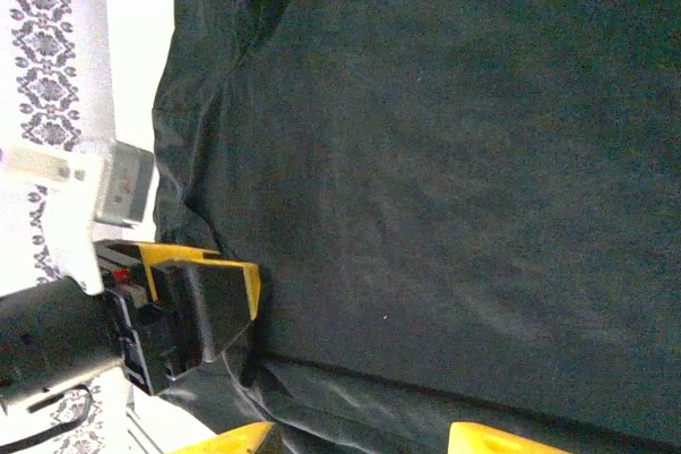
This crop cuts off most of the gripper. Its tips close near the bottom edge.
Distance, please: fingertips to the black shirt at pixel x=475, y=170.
0.147 meters

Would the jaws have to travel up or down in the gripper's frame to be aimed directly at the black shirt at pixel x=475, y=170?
up

